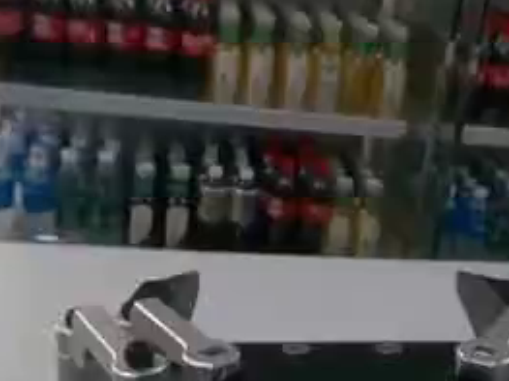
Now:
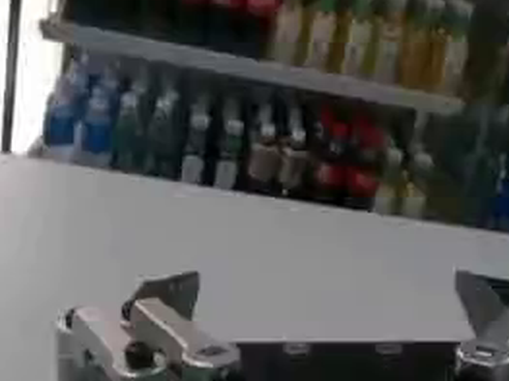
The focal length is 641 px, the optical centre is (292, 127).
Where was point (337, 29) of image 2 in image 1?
[276, 63]
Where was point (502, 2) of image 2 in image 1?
[434, 22]
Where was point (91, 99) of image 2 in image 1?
[30, 158]
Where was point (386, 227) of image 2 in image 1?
[341, 268]
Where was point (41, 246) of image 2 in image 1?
out of view
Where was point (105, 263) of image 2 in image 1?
[48, 347]
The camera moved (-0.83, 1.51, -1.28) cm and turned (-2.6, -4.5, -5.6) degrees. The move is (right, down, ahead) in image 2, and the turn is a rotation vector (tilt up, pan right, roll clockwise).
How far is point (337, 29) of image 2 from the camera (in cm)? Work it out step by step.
Match in image 1: (276, 63)
Lens distortion: small
With the camera's turn undone = (276, 63) rotated by (2.6, 4.5, 5.6) degrees = (334, 35)
Disparity in y = 35 - 29 = 6 px, too small to triangulate
Depth ≈ 133.7 cm
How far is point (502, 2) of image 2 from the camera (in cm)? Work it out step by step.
Match in image 1: (434, 22)
Lens distortion: small
With the camera's turn undone = (434, 22) rotated by (2.6, 4.5, 5.6) degrees = (501, 7)
Disparity in y = 7 - 2 = 5 px, too small to triangulate
Depth ≈ 128.7 cm
